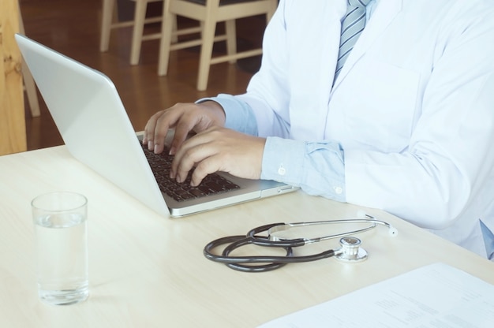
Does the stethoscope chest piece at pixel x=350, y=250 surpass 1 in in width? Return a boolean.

true

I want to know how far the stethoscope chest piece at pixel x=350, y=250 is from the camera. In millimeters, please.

Around 1608 mm.

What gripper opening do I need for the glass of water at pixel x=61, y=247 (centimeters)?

Something like 6.6 cm.

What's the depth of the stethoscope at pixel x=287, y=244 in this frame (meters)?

It's about 1.618 m away.

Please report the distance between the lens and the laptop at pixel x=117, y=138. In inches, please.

Looks like 66.5 in.

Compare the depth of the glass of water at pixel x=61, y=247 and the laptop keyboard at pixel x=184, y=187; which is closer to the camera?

The glass of water, by the look of it.

